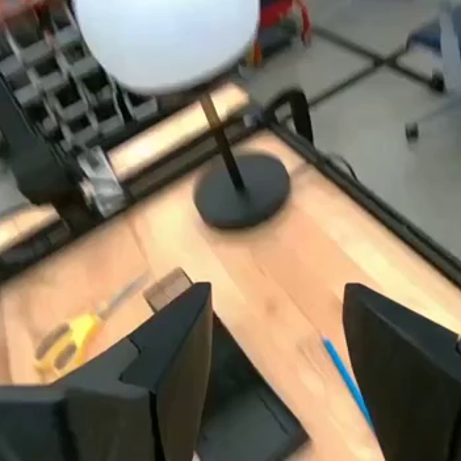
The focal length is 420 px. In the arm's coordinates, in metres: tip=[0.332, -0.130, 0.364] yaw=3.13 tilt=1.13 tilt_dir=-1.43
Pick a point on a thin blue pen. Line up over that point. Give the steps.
Thin blue pen: at (327, 343)
Where the gripper would land: below the picture
Gap right in the picture ~ -0.014 m
Gap up in the picture ~ 0.171 m
Picture right, in the arm's axes = (cos(yaw), sin(yaw)) = (cos(3.13), sin(3.13)) = (-1.000, 0.012)
Picture up, in the arm's axes = (-sin(yaw), cos(yaw)) = (-0.012, -1.000)
Move = gap right * picture right + gap up * picture up = -0.014 * (-1.000, 0.012) + 0.171 * (-0.012, -1.000) = (0.012, -0.171) m
Goal = tip + move = (0.332, -0.130) + (0.012, -0.171) = (0.344, -0.301) m
Distance to move = sqrt(0.012**2 + (-0.171)**2) = 0.171 m
Lined up before the move (within 0.02 m)? 0.171 >= 0.02, so no
